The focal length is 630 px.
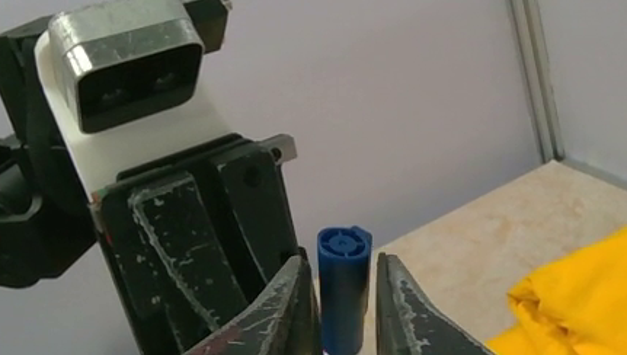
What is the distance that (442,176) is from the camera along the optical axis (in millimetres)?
946

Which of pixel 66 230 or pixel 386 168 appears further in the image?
pixel 386 168

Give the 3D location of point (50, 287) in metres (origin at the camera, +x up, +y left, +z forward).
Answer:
(-0.142, 0.337, 0.834)

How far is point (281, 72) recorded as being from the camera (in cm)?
82.8

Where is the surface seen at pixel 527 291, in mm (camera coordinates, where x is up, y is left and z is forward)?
(-111, -208, 595)

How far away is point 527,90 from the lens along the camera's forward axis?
37.35 inches

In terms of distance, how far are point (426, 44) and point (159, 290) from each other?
2.386 feet

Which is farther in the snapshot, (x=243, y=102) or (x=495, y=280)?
(x=243, y=102)

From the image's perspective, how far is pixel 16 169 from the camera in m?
0.337

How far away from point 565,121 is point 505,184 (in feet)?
0.435

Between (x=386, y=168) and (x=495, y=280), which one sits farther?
(x=386, y=168)

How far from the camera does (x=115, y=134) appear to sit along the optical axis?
8.92 inches

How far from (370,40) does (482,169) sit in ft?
0.912

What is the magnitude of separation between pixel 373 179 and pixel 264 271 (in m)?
0.700

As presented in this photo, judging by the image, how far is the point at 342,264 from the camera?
143 mm

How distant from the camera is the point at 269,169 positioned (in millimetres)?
230

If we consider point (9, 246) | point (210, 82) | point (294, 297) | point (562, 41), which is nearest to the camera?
point (294, 297)

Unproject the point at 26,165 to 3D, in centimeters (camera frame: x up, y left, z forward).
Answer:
(0.6, 14.0, 32.0)

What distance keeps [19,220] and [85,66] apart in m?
0.149

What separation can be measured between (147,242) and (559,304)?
0.454 metres

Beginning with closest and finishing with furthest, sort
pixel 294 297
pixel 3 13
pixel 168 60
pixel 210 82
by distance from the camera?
pixel 294 297
pixel 168 60
pixel 3 13
pixel 210 82

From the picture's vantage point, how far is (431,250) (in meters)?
0.831

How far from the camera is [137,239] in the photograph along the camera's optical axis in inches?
8.55
